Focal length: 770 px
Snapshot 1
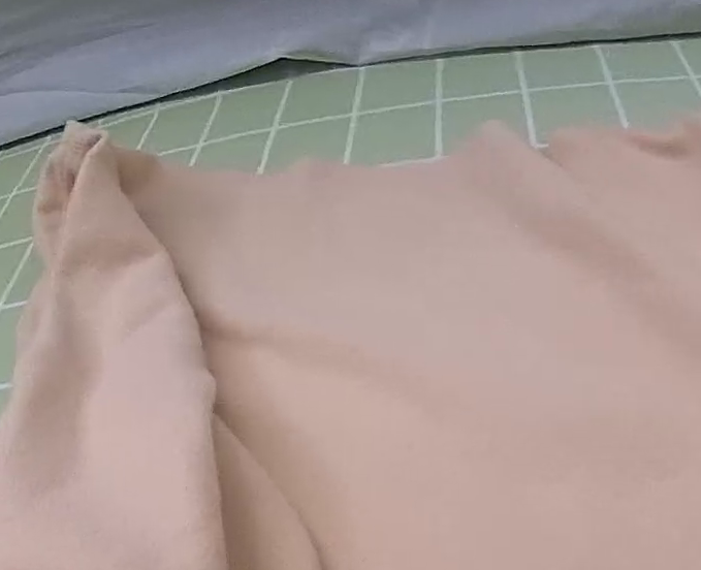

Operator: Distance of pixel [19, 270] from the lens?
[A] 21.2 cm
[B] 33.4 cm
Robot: B
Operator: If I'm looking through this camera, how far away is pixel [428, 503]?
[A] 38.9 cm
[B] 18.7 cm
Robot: B
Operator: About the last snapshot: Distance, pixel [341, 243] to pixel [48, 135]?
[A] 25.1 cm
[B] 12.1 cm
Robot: A
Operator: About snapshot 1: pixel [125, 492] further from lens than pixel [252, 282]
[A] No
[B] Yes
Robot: A
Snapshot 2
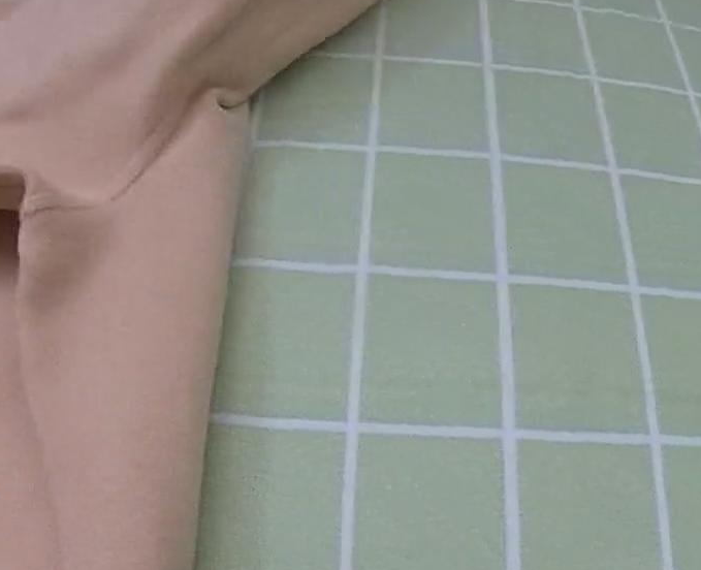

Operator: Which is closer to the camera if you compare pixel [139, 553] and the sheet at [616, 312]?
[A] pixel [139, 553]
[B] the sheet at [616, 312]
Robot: A
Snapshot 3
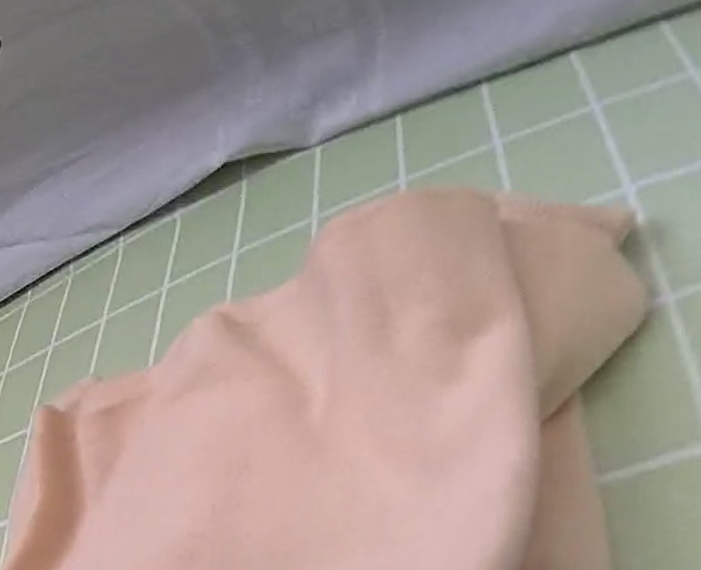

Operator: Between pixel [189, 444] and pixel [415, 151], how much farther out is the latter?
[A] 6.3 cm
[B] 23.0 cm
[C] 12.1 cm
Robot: C
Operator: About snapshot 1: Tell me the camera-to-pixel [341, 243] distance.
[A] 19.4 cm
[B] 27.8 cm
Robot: B
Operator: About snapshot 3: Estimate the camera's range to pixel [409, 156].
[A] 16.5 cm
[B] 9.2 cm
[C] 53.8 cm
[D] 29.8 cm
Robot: D
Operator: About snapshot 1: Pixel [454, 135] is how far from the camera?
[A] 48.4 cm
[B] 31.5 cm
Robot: B
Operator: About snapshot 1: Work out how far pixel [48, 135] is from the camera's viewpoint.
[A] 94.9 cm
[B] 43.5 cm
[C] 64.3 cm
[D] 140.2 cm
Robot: B
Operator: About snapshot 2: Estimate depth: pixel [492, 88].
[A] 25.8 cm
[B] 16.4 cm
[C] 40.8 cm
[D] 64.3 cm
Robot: A
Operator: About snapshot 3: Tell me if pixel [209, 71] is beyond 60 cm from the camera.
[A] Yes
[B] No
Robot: B
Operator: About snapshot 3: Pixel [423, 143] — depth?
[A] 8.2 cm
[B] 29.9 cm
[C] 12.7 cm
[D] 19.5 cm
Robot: B
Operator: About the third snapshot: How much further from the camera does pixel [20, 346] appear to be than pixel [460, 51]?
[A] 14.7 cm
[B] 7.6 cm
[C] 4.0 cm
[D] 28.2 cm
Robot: B
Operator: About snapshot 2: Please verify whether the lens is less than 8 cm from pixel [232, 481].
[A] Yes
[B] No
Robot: B
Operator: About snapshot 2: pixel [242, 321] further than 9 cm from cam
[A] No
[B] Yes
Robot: B
